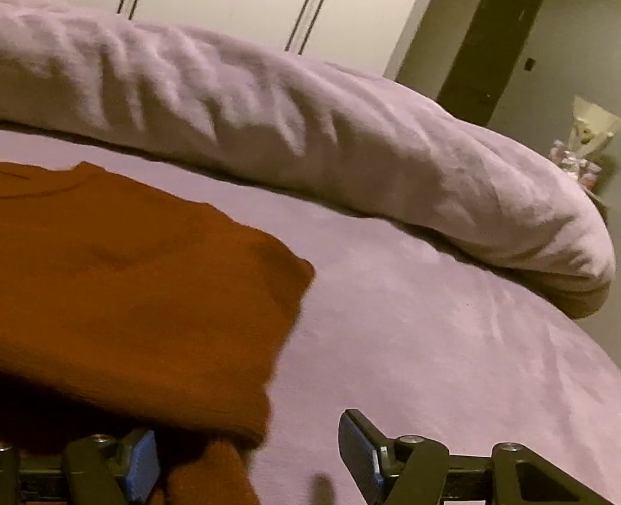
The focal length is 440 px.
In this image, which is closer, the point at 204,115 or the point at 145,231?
the point at 145,231

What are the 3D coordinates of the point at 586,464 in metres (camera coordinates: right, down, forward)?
(0.192, 0.133, 0.238)

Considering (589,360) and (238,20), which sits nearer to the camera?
(589,360)

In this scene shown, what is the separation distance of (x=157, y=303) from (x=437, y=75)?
406.6 centimetres

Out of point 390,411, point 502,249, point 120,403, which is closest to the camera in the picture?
point 120,403

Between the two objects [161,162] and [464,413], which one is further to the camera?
[161,162]

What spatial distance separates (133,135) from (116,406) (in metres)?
0.357

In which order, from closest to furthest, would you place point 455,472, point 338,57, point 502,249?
point 455,472
point 502,249
point 338,57

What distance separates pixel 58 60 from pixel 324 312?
357 mm

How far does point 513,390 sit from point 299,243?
0.651 feet

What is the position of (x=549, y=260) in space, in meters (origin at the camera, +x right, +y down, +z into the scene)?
(0.305, 0.002, 0.518)

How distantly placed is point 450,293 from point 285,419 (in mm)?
259

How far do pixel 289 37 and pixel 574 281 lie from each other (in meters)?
1.813

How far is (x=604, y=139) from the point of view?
1.710m

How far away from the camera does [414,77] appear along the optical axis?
3.703 meters

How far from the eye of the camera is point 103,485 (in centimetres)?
6.7

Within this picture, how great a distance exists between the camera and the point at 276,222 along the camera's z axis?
384mm

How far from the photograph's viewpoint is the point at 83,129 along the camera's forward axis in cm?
40.0

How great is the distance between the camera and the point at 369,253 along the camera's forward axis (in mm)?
392

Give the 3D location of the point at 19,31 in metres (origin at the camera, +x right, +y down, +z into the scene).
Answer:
(-0.291, -0.247, 0.361)

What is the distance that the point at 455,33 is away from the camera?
354.8cm

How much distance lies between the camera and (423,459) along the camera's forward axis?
84 mm

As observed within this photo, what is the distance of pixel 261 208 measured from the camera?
1.326ft
